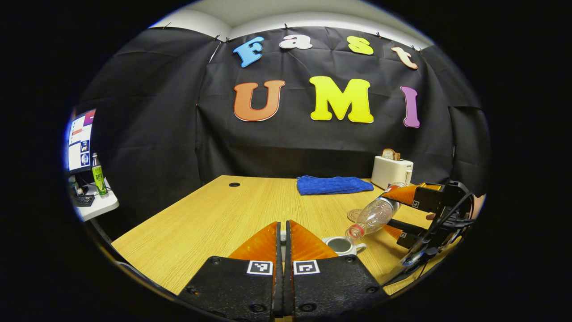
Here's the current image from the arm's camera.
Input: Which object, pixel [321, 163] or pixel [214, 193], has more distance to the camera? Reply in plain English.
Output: I'd go with pixel [321, 163].
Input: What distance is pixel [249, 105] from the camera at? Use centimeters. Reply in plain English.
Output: The depth is 71.6 cm.
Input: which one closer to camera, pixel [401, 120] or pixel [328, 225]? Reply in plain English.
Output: Pixel [328, 225].
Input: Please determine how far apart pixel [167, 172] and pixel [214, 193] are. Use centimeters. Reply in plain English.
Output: Close to 36.8 cm.
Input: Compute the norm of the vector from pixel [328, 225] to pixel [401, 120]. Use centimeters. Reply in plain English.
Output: I'd say 78.5 cm.
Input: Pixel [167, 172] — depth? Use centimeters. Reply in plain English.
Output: Depth: 56.7 cm.
